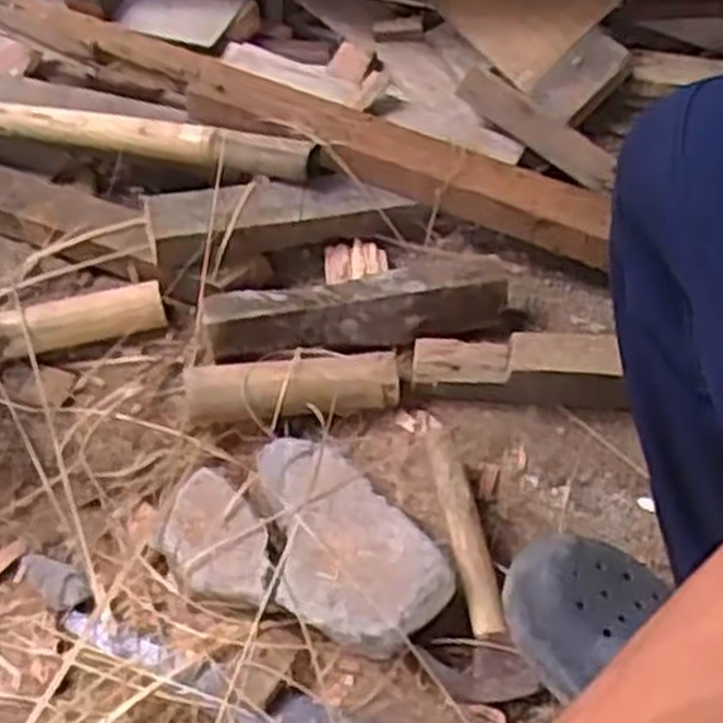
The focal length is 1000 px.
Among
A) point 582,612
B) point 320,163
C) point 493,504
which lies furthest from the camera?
point 320,163

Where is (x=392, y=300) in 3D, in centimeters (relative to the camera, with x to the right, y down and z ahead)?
(2.7, -5.4, 88.2)

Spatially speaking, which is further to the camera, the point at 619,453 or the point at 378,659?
the point at 619,453

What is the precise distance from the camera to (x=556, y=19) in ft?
3.466

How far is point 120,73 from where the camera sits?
101.8 centimetres

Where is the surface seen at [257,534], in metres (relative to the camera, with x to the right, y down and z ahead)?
(-0.080, 0.132, 0.766)

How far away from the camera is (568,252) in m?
0.942

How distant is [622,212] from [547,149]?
540 millimetres

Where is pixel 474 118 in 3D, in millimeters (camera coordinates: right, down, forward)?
(115, -247, 1005)

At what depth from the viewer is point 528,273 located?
97.4 cm

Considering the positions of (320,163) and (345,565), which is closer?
(345,565)

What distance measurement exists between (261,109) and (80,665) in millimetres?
537

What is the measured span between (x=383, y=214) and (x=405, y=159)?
2.24 inches

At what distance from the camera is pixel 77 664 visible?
0.768 m

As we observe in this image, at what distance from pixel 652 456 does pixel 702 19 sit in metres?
0.694

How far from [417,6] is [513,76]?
0.129 meters

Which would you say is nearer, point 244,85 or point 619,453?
point 619,453

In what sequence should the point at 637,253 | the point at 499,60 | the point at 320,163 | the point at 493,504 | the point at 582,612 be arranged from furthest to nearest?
the point at 499,60, the point at 320,163, the point at 493,504, the point at 582,612, the point at 637,253

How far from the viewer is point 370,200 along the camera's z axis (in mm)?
946

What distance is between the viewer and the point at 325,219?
0.941 m

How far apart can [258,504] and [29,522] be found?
208 millimetres

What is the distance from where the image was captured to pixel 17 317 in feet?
2.938

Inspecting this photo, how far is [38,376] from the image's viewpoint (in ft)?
2.972
